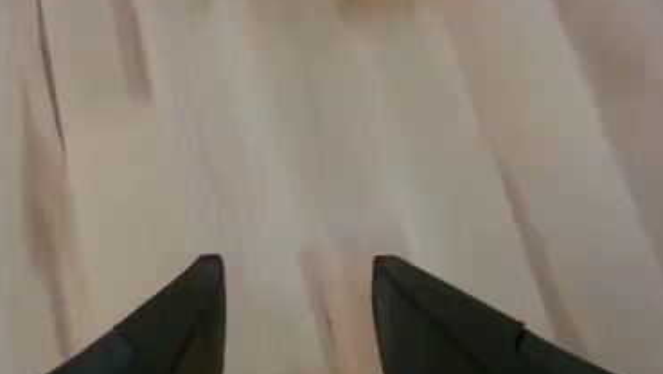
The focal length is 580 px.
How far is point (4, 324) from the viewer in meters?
0.23

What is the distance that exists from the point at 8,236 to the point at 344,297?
14.4 cm

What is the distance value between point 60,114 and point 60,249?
60 mm

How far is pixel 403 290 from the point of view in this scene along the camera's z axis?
0.09 metres

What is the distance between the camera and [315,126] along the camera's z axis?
0.25 m

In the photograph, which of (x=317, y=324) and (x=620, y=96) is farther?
(x=620, y=96)

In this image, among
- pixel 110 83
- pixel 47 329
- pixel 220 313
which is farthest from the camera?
pixel 110 83

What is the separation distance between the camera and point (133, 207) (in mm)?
237

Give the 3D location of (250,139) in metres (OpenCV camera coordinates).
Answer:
(-0.035, -0.020, 0.245)

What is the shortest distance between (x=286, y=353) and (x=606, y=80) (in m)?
0.17

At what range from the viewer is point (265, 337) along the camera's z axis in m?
0.23

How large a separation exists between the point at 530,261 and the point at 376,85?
0.09m

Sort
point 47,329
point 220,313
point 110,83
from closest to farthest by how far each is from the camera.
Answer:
point 220,313, point 47,329, point 110,83

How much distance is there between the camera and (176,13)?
0.836ft

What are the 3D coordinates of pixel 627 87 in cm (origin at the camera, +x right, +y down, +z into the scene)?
(11.9, -4.1, 25.5)

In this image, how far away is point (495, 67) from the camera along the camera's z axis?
25.5 centimetres

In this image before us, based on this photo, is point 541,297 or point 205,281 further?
point 541,297

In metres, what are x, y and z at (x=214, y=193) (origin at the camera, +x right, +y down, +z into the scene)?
(-0.049, 0.003, 0.239)

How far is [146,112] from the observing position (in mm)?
245

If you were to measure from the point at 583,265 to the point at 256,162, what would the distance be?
13.4 centimetres

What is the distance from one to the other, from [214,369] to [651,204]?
21.1 cm

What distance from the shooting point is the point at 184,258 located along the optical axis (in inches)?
9.19

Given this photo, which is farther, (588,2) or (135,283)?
(588,2)
